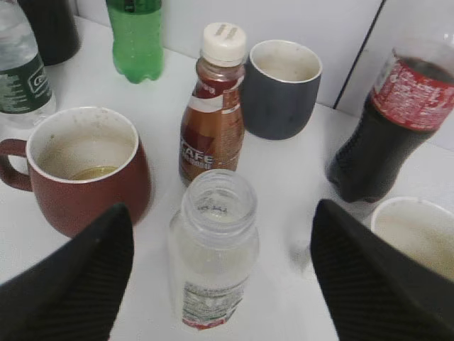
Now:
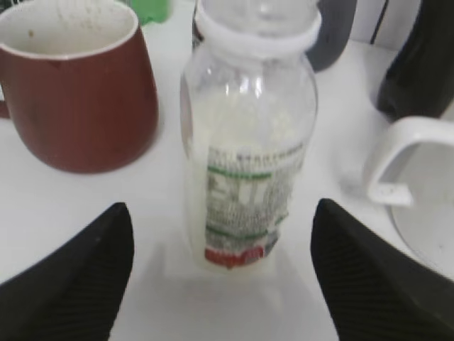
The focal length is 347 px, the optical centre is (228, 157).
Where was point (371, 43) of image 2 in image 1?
[333, 108]
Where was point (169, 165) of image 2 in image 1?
[158, 234]
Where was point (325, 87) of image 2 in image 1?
[289, 154]
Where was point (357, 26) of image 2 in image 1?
[323, 92]
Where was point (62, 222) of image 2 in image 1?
hidden
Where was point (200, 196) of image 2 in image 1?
[180, 295]
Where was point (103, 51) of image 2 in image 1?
[113, 173]
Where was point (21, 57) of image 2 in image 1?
[52, 180]
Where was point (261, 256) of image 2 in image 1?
[222, 323]
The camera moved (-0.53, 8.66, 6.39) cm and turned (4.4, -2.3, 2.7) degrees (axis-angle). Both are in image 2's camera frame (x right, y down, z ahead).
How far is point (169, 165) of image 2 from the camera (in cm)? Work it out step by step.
In image 1: (158, 234)
Lens distortion: small
Corrected for the turn = (158, 234) rotated by (-4.4, 2.3, -2.7) degrees = (175, 265)
Parallax in y = 265 - 165 = 100 px
Pixels from centre = 265 - 157 = 108 px
Depth = (focal length * move down - pixels from centre * move ahead) / parallax = (347 * 8.66 - 108 * 6.39) / 100 = (3005.02 - 690.12) / 100 = 2314.9 / 100 = 23.1 cm
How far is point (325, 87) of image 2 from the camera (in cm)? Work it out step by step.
In image 1: (289, 154)
Lens distortion: small
Corrected for the turn = (289, 154) rotated by (-4.4, 2.3, -2.7) degrees = (304, 178)
Parallax in y = 178 - 87 = 91 px
Pixels from centre = 178 - 157 = 21 px
Depth = (focal length * move down - pixels from centre * move ahead) / parallax = (347 * 8.66 - 21 * 6.39) / 91 = (3005.02 - 134.19) / 91 = 2870.83 / 91 = 31.5 cm
